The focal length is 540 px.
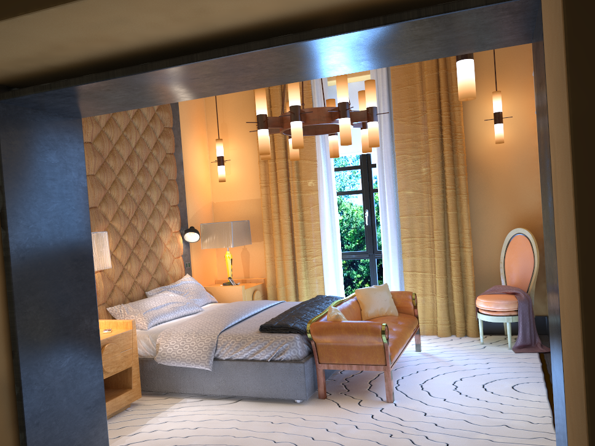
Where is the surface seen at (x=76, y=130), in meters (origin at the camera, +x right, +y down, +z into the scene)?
(-1.28, -0.54, 3.17)

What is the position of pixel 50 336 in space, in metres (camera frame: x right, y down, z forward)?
(-1.31, 0.61, 2.89)

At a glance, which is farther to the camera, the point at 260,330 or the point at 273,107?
the point at 273,107

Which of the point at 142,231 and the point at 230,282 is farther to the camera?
the point at 230,282

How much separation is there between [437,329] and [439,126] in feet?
7.21

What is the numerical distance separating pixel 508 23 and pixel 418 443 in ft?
7.96

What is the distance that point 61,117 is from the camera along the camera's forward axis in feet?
10.1

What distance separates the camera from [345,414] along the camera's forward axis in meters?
3.85

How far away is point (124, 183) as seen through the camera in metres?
5.35

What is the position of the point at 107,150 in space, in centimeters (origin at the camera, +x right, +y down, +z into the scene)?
(-178, -68, 513)

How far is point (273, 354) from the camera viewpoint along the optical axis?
4.16m

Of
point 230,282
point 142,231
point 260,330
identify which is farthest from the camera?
point 230,282

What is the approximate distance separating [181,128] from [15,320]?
4.15 meters

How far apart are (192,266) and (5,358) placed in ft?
12.7

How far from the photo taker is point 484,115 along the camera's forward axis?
5.88 m

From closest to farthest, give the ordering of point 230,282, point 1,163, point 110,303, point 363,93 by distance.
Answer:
1. point 1,163
2. point 363,93
3. point 110,303
4. point 230,282

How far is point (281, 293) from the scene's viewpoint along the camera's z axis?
6560mm

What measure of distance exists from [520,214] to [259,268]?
3.12 metres

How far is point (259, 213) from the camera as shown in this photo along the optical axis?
6861mm

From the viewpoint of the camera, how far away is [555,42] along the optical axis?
4.80 feet

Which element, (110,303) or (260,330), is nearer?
(260,330)

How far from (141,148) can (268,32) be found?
3.69 meters

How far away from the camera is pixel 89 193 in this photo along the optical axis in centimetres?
486
